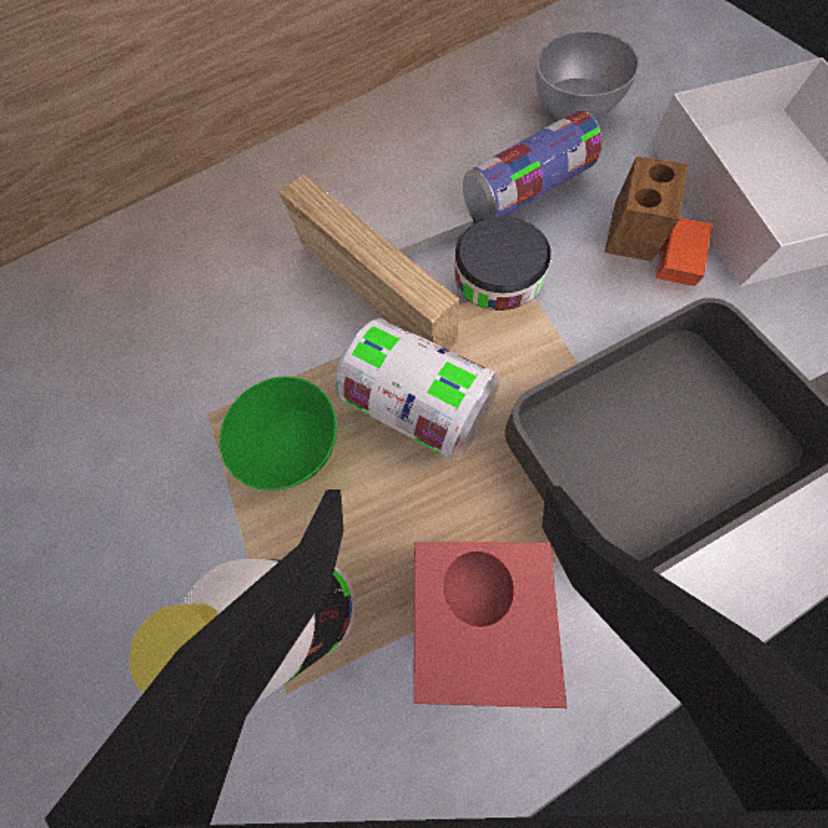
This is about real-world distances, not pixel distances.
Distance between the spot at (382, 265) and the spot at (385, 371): 3.9 in
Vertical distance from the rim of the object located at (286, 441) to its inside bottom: 1.5 in
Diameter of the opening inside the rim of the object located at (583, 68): 3.9 in
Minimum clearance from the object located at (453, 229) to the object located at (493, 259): 0.7 in
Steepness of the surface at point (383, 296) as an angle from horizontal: 90°
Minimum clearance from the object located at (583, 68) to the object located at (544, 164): 0.9 in
